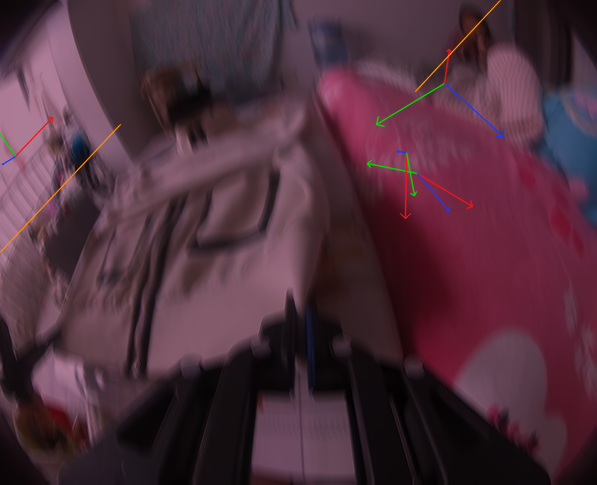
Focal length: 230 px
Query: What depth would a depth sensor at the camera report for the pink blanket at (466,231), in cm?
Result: 17.2 cm
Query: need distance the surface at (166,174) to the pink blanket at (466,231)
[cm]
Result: 51.0 cm
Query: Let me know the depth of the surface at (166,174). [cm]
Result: 39.7 cm
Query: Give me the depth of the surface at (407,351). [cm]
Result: 15.8 cm
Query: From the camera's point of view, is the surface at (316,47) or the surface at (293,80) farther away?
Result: The surface at (293,80)
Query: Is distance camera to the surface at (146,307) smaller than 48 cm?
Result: Yes
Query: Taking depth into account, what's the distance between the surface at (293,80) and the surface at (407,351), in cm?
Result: 196.4 cm
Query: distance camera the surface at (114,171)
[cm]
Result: 129.0 cm
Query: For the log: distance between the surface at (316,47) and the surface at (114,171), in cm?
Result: 180.0 cm
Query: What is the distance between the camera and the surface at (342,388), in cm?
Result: 6.8 cm
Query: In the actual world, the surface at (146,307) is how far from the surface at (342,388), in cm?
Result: 25.7 cm
